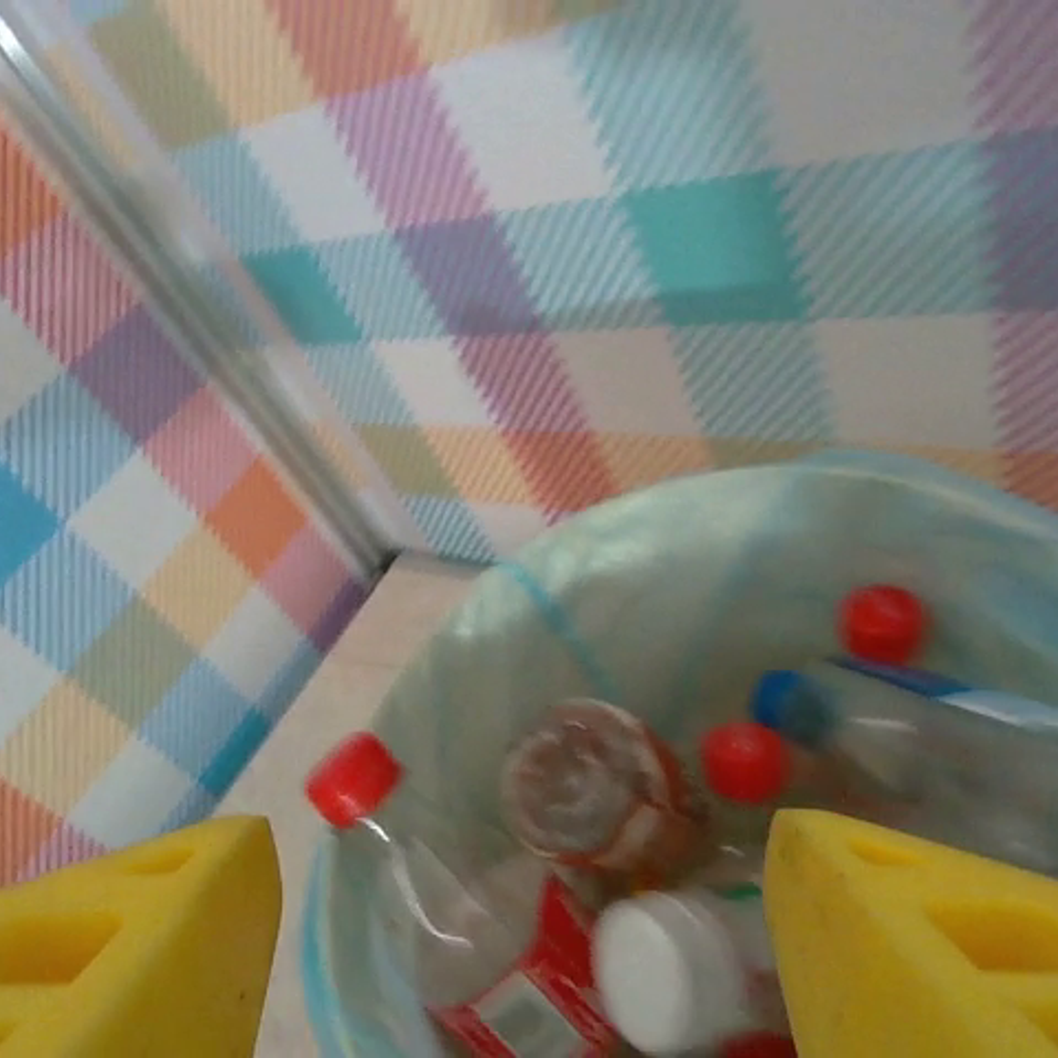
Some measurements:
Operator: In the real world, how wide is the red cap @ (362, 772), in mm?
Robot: 30
